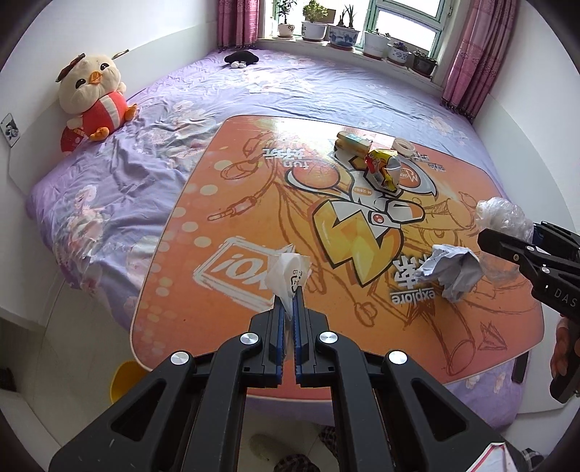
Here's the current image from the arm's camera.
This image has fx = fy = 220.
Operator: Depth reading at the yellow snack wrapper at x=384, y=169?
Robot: 0.249 m
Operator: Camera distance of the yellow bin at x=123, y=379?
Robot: 0.399 m
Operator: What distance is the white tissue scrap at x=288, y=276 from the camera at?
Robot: 0.121 m
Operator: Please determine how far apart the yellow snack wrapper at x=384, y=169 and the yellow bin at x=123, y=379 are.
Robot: 0.772 m
